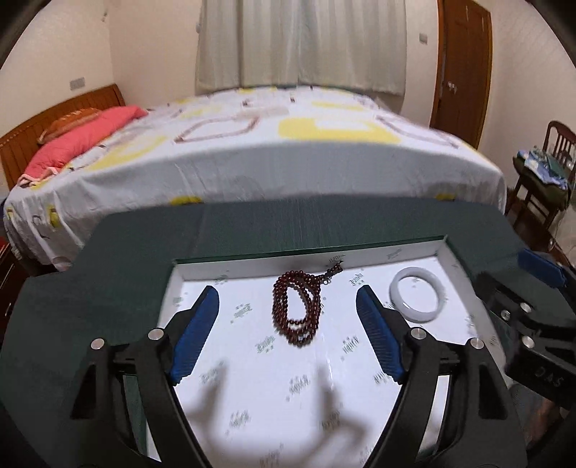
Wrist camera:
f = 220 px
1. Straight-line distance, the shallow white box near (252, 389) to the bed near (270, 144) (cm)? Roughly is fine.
The distance from the shallow white box near (252, 389) to the bed near (270, 144) is 36 cm.
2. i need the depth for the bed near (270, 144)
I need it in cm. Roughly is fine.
Measured from the camera, the bed near (270, 144) is 37 cm away.
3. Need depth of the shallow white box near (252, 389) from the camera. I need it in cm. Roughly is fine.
The camera sees the shallow white box near (252, 389) at a depth of 15 cm.
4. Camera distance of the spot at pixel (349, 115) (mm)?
The camera sees the spot at pixel (349, 115) at a depth of 582 mm.
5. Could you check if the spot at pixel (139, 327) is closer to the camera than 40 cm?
yes
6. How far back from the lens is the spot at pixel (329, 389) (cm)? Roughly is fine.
The camera sees the spot at pixel (329, 389) at a depth of 15 cm.
